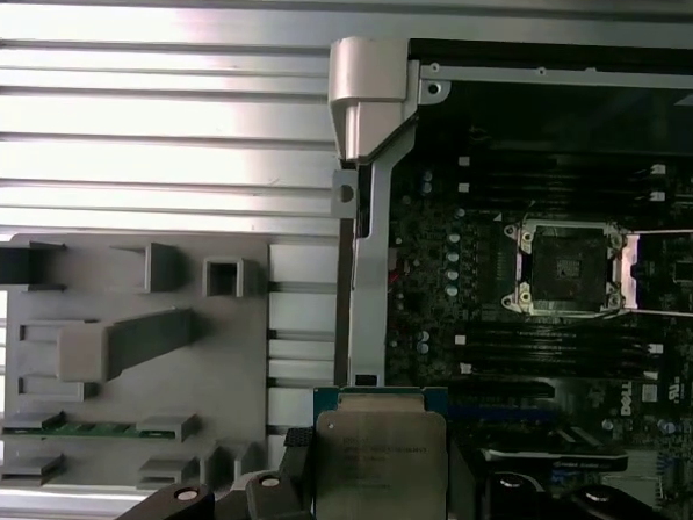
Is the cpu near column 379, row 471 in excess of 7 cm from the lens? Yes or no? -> Yes
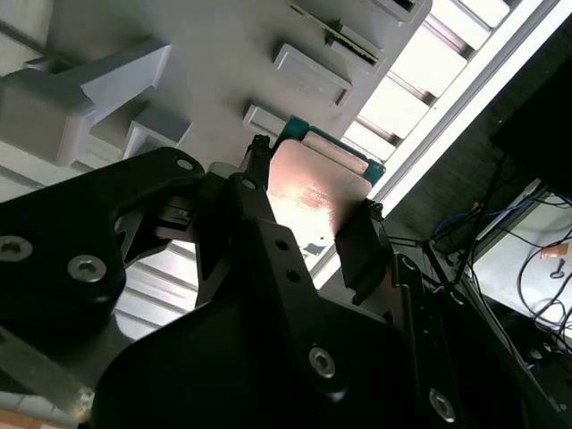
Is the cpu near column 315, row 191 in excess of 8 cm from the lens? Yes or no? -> Yes
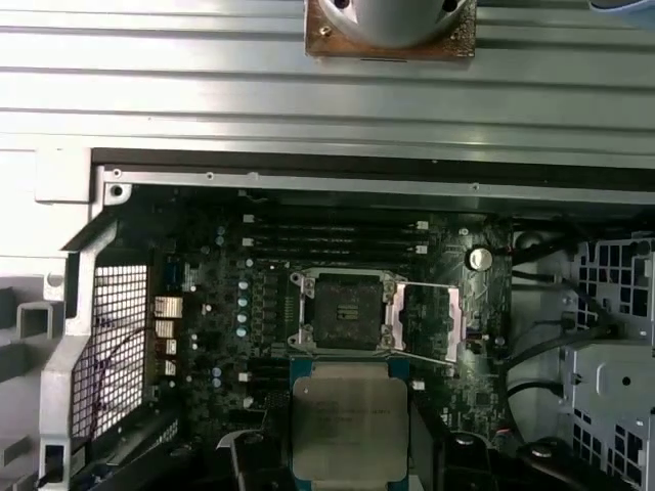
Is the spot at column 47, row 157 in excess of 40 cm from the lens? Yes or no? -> No
